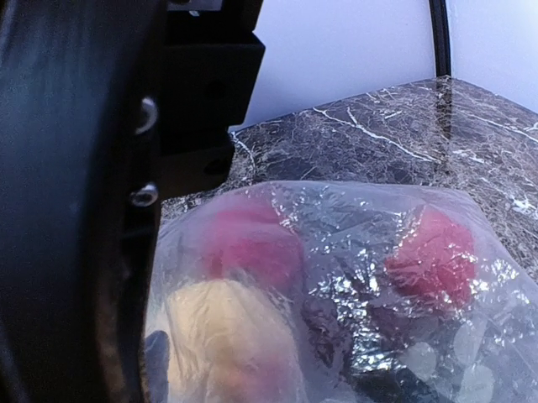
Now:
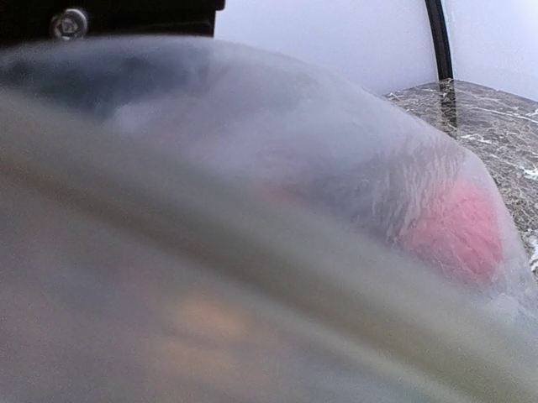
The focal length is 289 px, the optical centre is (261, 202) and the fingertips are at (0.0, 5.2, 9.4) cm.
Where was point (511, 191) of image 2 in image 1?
[496, 225]
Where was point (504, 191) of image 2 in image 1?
[490, 225]
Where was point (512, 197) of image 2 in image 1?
[496, 233]
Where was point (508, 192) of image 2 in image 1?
[493, 227]
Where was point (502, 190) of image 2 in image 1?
[488, 222]
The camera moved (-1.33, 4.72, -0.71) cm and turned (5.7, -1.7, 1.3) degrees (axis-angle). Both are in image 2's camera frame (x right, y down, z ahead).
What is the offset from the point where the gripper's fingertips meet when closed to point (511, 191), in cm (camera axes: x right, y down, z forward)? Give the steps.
In image 1: (496, 225)
Lens distortion: too large to triangulate
Depth by eye ≈ 20.2 cm
Right of the camera ≈ 23.8 cm
Down from the camera ≈ -1.1 cm
Offset = (right, down, depth) − fingertips = (23.8, -1.1, 20.2) − (0.0, 5.2, 9.4) = (23.8, -6.3, 10.8) cm
Between the fingers? no
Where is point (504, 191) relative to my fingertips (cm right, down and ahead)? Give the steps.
In image 1: (490, 225)
Lens distortion: too large to triangulate
Depth by eye ≈ 20.5 cm
Right of the camera ≈ 23.0 cm
Down from the camera ≈ -1.0 cm
Offset = (right, down, depth) − fingertips = (23.0, -1.0, 20.5) − (0.0, 5.2, 9.4) = (23.0, -6.2, 11.1) cm
Between the fingers? no
